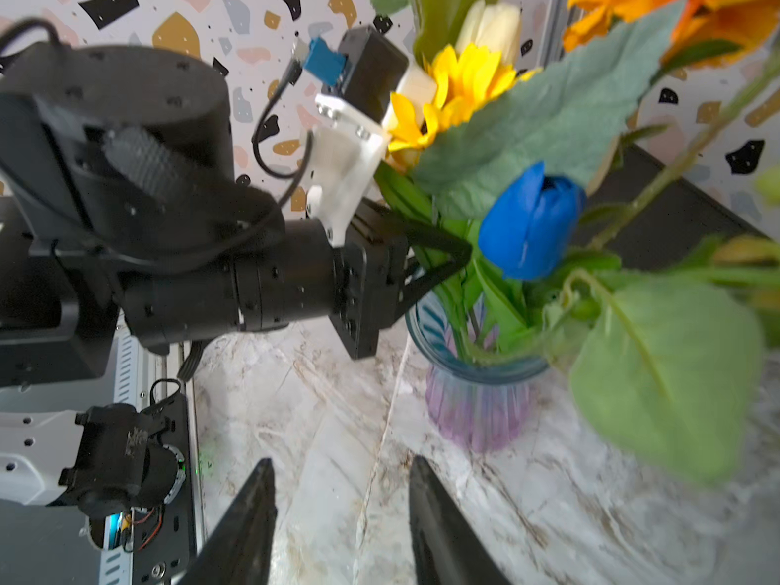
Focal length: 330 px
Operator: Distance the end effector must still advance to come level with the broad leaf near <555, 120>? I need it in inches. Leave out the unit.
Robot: 3.5
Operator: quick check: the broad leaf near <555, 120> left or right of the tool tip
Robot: right
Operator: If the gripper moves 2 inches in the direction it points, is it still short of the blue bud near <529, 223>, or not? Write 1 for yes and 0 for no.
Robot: 1
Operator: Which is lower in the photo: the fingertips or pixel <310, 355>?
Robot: the fingertips
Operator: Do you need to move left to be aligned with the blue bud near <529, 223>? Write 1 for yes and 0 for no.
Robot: 0
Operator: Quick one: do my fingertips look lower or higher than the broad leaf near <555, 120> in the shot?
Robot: lower
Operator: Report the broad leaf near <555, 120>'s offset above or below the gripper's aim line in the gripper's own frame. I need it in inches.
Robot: up by 3.3
